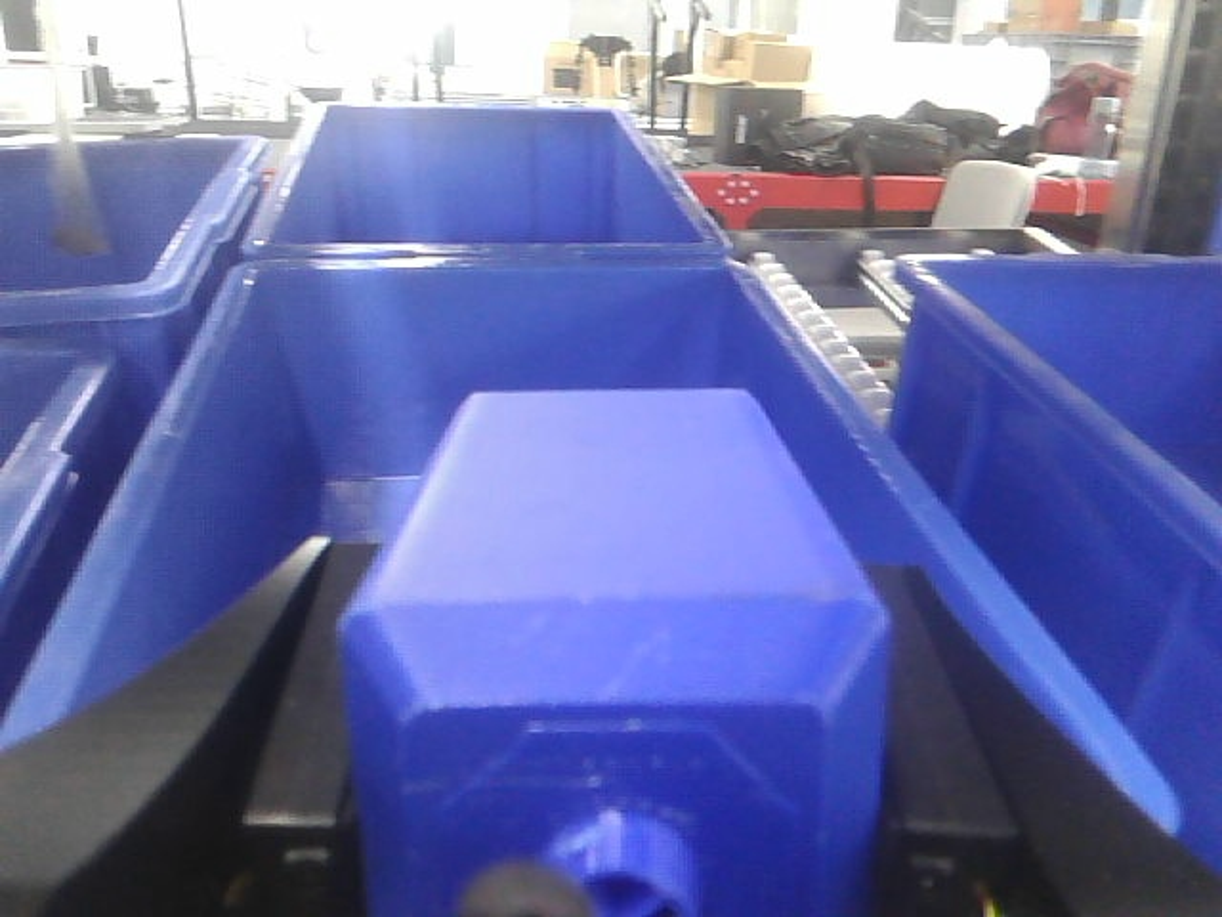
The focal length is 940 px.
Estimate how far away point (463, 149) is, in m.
1.058
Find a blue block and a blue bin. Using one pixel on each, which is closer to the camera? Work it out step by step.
Blue block: at (617, 619), depth ~ 7.6 cm
Blue bin: at (417, 180), depth ~ 106.0 cm
Compare the depths: 7.6 < 106.0
Closer to the camera: blue block
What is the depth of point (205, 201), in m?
0.645
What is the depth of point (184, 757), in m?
0.072
